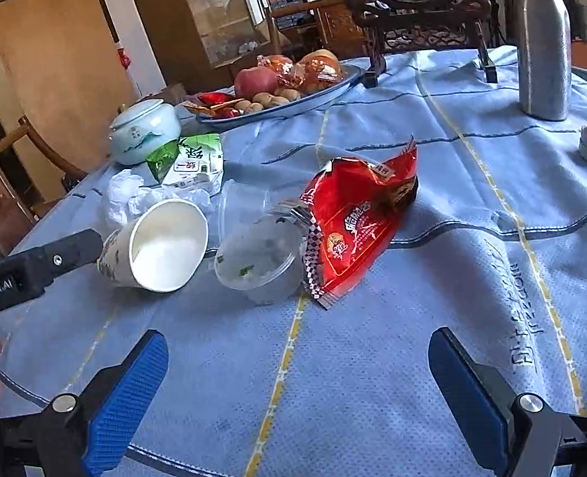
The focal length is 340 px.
Question: So how far away from us is the point at [501, 346] in this picture? Round it.
Answer: Roughly 0.13 meters from the viewpoint.

Question: Is the point at [164, 85] more than 3 meters from where the picture was taken?
Answer: no

Question: Distance of the point at [499, 419] from the lens? Round it.
Answer: Its depth is about 0.06 meters.

Question: Length of the straight line joining the point at [208, 56] and the point at [499, 419]? Round it.
Answer: I get 2.58 meters.

